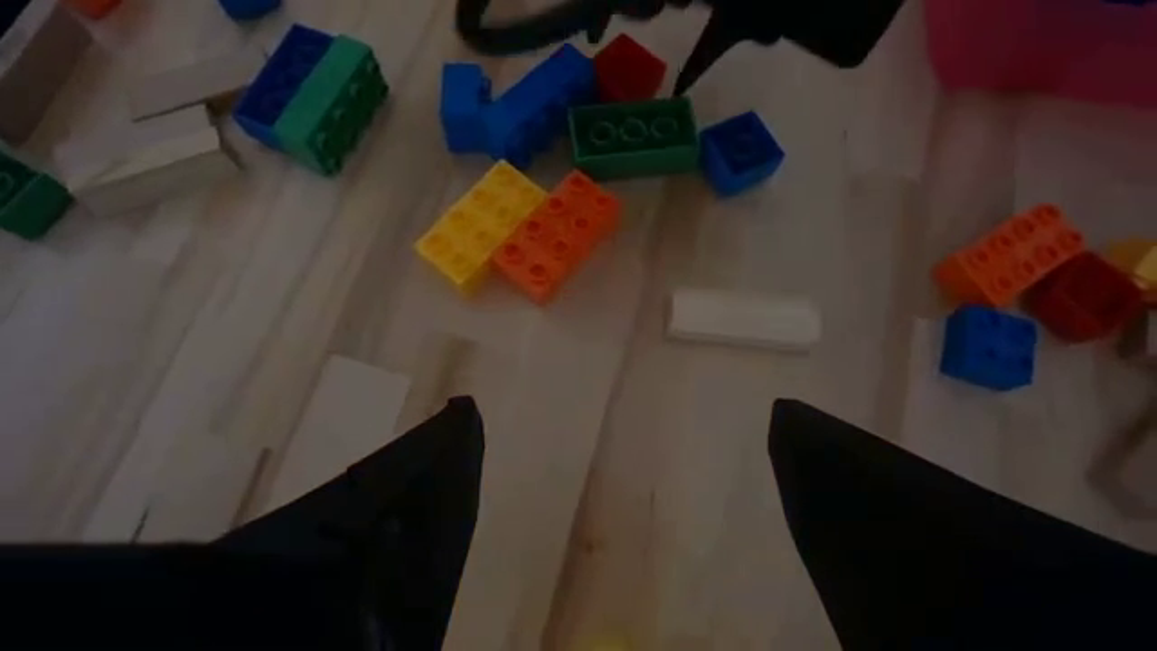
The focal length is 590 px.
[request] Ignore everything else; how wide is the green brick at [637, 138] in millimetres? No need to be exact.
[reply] ~37 mm
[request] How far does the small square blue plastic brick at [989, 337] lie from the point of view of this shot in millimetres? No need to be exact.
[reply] ~275 mm
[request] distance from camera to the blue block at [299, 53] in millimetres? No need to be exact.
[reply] ~304 mm
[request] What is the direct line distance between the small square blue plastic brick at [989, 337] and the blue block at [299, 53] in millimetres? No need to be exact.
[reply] ~374 mm
